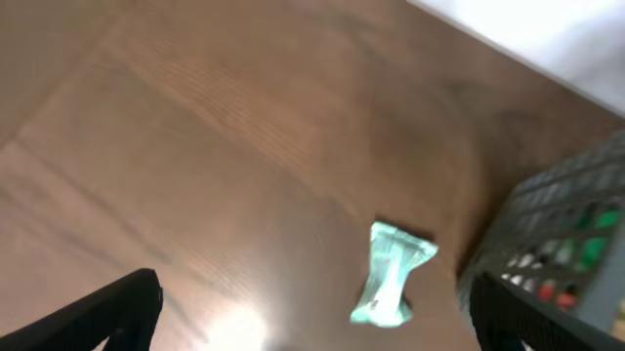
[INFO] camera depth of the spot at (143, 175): 472 mm.
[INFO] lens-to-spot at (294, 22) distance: 520 mm.
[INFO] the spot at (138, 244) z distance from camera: 451 mm.
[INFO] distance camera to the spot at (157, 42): 518 mm.
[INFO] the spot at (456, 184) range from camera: 460 mm.
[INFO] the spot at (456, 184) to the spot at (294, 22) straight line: 362 mm.
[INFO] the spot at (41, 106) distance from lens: 498 mm.
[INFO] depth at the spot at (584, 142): 470 mm.
